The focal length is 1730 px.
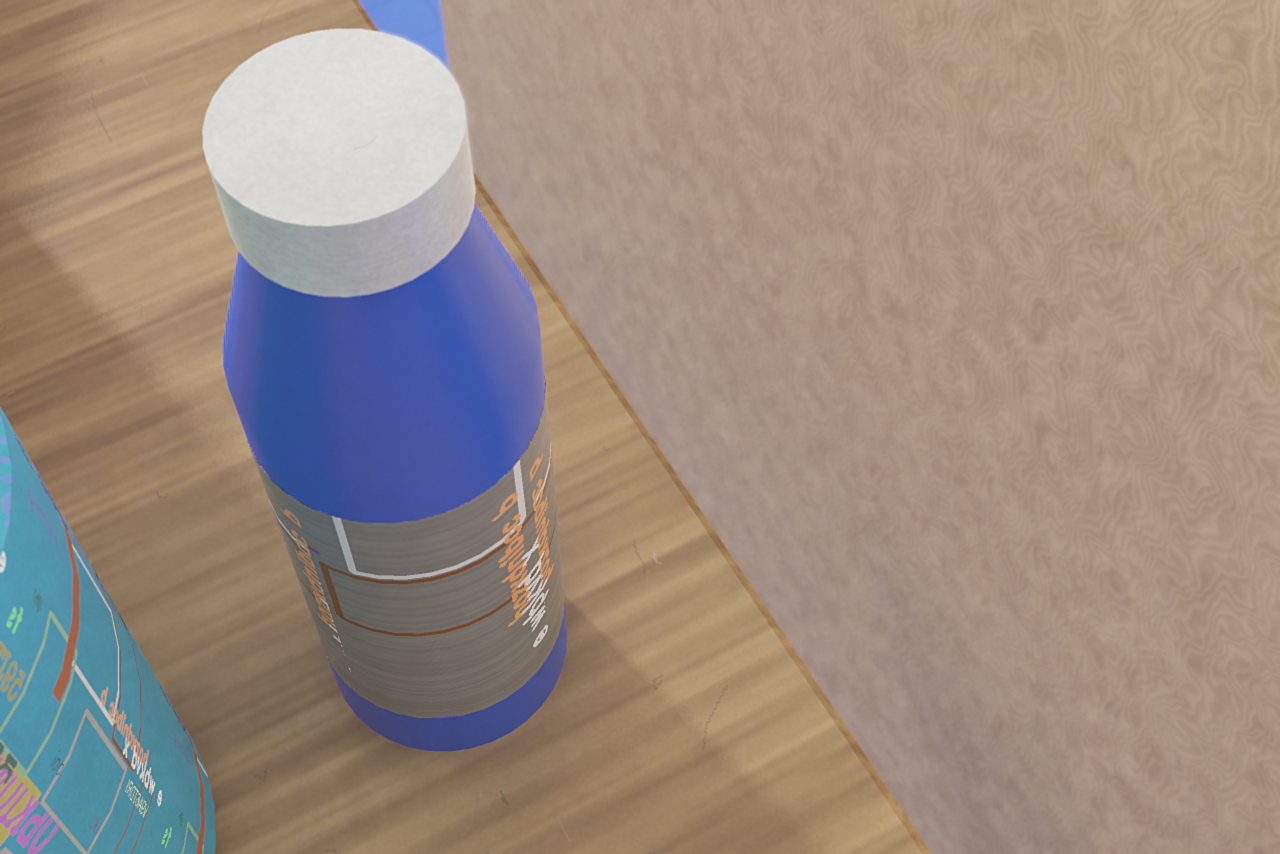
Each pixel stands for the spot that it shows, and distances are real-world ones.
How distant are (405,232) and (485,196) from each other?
0.177m

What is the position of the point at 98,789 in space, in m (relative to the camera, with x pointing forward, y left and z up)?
(0.230, 0.072, -0.048)

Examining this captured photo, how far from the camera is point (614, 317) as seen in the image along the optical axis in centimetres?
118.2

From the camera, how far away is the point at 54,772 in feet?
0.708

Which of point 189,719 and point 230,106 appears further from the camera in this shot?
point 189,719

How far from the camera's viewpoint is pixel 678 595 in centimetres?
31.9

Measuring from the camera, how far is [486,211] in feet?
1.205

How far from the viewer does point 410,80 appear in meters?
0.202

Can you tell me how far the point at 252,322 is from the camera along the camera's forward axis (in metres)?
0.214

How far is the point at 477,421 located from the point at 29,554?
0.057 metres

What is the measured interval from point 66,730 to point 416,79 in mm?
92

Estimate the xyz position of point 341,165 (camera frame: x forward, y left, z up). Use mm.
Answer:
(195, 34, 29)

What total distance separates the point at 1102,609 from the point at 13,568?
1.942 ft

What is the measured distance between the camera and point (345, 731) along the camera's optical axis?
0.305 meters

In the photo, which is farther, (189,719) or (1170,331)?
(1170,331)

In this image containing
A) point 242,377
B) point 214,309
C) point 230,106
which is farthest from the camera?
point 214,309

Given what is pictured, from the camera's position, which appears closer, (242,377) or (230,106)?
(230,106)

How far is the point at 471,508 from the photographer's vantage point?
23.7 cm

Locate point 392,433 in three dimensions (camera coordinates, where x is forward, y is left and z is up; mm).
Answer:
(218, 31, -1)

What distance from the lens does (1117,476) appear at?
0.664 meters

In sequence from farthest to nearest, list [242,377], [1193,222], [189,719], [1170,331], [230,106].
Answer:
[1170,331], [1193,222], [189,719], [242,377], [230,106]
